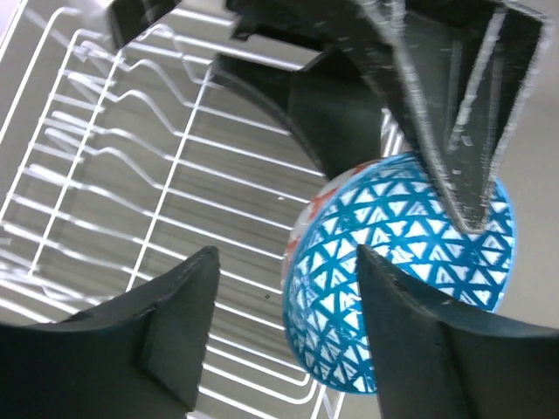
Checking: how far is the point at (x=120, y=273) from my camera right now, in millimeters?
361 millimeters.
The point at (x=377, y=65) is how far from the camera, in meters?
0.113 meters.
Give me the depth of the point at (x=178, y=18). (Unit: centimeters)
39.3 centimeters.
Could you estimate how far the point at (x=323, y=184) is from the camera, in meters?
0.348 meters.
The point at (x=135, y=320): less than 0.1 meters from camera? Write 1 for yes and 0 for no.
1
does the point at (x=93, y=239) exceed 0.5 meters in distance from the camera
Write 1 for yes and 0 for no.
0
